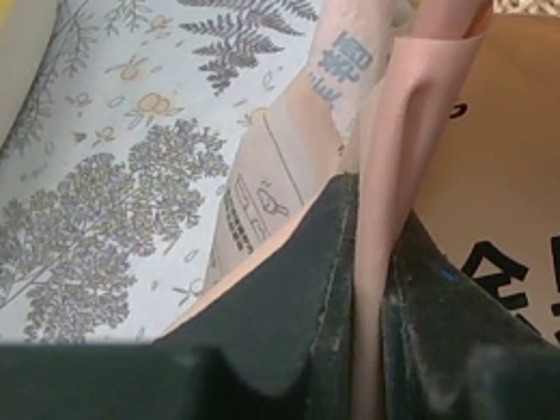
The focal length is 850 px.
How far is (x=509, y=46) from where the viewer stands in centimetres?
12.9

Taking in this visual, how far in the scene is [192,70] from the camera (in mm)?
427

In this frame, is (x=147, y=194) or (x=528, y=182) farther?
(x=147, y=194)

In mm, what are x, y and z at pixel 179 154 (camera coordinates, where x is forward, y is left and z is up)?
(406, 46, 27)

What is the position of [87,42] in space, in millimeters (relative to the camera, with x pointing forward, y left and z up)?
(454, 102, 90)

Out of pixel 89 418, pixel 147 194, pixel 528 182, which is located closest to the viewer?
pixel 89 418

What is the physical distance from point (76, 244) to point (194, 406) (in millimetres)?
365

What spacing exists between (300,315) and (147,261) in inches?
11.79

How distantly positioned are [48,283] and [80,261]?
0.054ft

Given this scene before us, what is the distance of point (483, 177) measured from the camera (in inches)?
5.81

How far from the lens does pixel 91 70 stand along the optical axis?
0.444 meters

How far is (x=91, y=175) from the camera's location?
0.413 meters

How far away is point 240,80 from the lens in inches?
16.39

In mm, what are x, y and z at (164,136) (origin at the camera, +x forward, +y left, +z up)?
(412, 54, 36)

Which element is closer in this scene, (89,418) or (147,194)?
(89,418)

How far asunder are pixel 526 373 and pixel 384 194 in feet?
0.210

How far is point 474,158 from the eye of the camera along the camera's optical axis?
0.474 feet

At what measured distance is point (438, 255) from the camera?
106 millimetres

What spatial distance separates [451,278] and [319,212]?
31mm

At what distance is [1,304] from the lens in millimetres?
392

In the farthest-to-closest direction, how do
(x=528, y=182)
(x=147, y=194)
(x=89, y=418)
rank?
(x=147, y=194) → (x=528, y=182) → (x=89, y=418)
